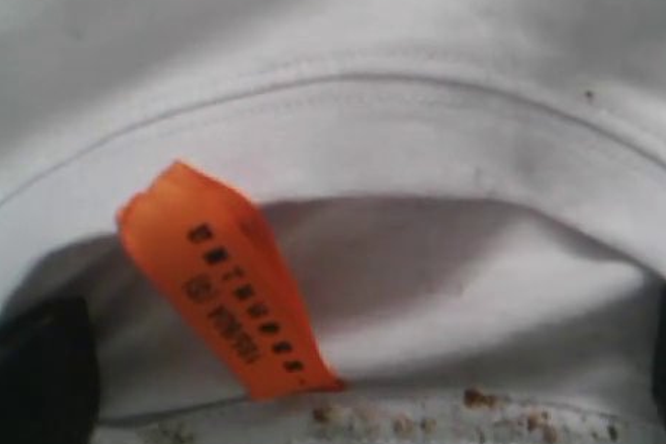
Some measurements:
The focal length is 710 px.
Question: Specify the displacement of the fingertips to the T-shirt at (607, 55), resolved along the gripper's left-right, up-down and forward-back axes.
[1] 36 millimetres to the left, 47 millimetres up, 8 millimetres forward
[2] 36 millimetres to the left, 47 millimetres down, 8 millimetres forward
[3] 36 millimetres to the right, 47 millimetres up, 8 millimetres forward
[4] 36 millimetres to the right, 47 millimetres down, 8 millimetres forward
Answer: [3]

